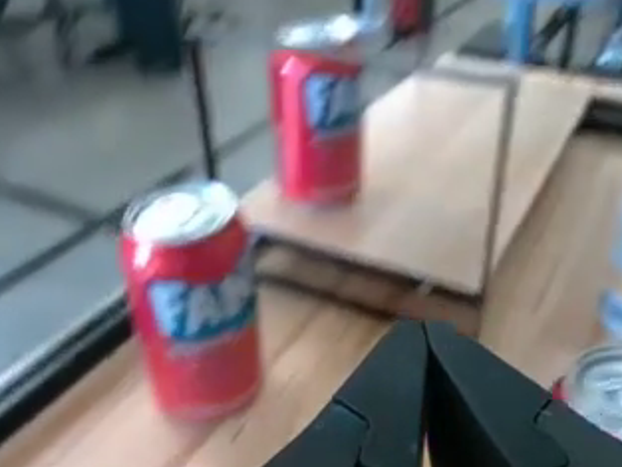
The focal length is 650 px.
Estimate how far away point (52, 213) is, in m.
2.28
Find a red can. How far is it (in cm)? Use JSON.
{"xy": [187, 261], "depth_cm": 30.0}
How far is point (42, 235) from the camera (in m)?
2.16
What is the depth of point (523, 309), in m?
0.45
